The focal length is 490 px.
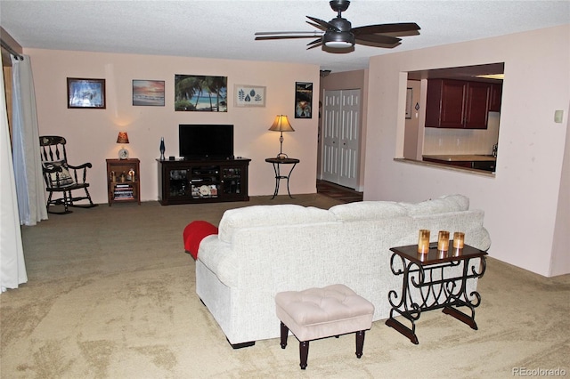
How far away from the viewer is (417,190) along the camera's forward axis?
6531 millimetres

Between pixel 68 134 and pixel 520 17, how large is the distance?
250 inches

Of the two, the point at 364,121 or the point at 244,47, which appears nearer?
the point at 244,47

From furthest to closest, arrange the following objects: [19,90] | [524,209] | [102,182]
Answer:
[102,182] > [19,90] > [524,209]

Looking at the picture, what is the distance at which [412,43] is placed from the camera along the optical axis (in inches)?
232

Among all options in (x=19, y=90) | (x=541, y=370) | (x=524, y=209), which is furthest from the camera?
(x=19, y=90)

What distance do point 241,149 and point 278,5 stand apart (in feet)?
15.3

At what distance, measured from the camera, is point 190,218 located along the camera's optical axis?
22.6 ft

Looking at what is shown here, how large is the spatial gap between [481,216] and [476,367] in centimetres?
125

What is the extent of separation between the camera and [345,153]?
10.1 metres

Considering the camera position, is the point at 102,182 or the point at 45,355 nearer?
the point at 45,355

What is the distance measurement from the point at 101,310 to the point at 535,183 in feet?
13.7

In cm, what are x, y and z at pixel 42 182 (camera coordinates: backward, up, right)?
(-658, 9, -327)

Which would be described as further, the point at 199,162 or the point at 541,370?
the point at 199,162

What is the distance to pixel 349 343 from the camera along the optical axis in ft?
10.7

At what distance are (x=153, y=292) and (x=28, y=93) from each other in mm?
3811

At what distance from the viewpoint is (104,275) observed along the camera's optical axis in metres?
4.52

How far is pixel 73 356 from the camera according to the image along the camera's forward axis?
3014 mm

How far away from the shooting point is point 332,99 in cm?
1052

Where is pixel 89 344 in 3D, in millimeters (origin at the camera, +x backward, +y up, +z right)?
(-3172, -1008, -1267)

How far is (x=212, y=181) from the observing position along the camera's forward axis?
8102 millimetres

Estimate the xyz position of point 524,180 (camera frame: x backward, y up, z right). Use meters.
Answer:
(-4.98, 0.10, 2.43)

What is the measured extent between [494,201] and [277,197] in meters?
4.20
